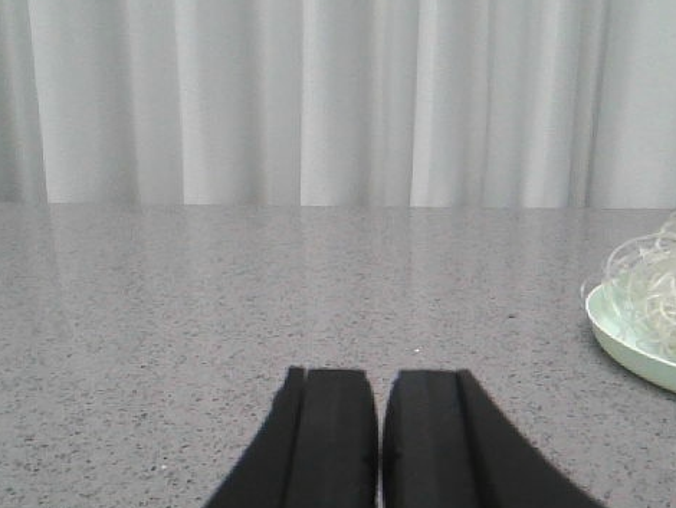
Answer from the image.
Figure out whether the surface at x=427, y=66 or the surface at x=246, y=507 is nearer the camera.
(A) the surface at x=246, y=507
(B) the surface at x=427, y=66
(A) the surface at x=246, y=507
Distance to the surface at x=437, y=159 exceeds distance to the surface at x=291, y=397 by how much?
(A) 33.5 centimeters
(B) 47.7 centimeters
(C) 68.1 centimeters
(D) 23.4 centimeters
(C) 68.1 centimeters
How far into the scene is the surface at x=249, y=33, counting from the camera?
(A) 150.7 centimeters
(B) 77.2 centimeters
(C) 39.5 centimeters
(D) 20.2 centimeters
(B) 77.2 centimeters
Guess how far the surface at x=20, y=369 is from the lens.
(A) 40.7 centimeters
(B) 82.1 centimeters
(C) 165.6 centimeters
(A) 40.7 centimeters
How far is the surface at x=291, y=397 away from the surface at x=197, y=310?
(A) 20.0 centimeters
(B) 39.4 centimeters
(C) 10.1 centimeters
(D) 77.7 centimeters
(B) 39.4 centimeters
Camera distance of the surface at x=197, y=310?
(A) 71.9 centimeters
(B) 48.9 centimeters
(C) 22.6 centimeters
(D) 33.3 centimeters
(B) 48.9 centimeters
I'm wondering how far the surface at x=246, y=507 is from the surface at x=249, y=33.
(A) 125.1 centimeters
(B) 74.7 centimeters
(B) 74.7 centimeters
